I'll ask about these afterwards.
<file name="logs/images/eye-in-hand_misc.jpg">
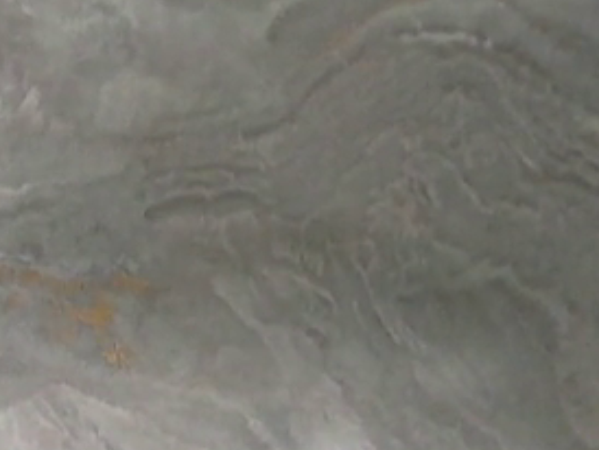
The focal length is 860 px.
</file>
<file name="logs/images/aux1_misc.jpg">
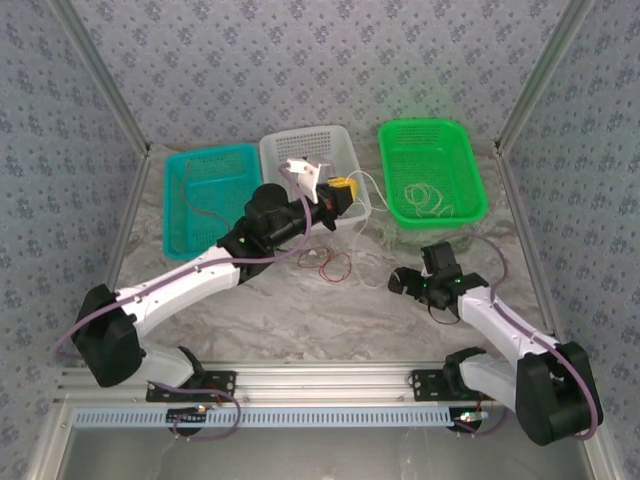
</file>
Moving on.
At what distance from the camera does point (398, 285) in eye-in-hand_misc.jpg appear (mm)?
116

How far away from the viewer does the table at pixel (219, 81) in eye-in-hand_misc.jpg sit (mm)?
118

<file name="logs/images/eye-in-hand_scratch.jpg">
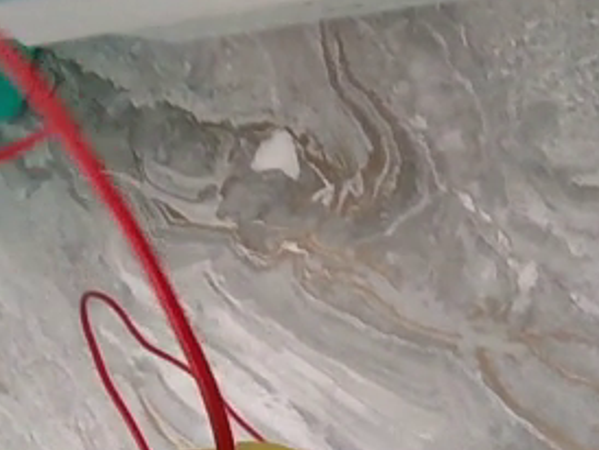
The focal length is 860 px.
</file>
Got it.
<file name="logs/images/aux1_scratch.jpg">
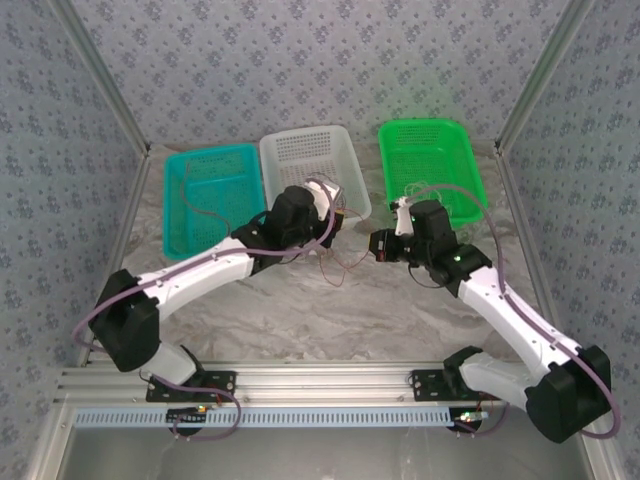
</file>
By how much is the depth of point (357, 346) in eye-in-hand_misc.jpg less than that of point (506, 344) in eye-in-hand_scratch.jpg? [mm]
154

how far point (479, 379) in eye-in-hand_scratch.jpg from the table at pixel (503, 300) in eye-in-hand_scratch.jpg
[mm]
25

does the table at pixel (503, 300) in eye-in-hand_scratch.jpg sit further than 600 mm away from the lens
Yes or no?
No.

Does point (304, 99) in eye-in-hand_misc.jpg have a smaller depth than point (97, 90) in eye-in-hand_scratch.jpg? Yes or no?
Yes.

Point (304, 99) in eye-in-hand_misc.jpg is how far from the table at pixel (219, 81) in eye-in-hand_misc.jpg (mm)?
12

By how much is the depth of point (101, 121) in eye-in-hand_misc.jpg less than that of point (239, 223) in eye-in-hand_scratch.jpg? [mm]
206

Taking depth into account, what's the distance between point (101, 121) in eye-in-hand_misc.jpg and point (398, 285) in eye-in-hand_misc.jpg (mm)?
49

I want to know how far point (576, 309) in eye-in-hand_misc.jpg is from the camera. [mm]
111

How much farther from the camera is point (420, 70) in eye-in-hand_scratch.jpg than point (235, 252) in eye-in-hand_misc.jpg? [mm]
184

